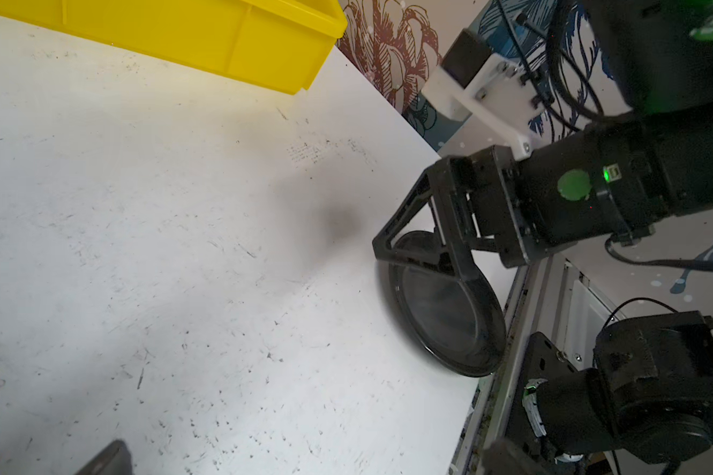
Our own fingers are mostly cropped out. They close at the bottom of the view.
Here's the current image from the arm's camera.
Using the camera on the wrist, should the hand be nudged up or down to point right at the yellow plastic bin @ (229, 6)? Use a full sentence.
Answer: For the jaws to point directly at the yellow plastic bin @ (229, 6), the camera frame direction is up.
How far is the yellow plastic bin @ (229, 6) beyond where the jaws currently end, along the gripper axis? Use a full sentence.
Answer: Ignoring sideways offset, the yellow plastic bin @ (229, 6) is ahead of the fingertips along the tool axis by 33.2 cm.
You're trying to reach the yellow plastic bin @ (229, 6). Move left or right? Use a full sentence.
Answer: Horizontally, the yellow plastic bin @ (229, 6) is offset from the gripper to the left.
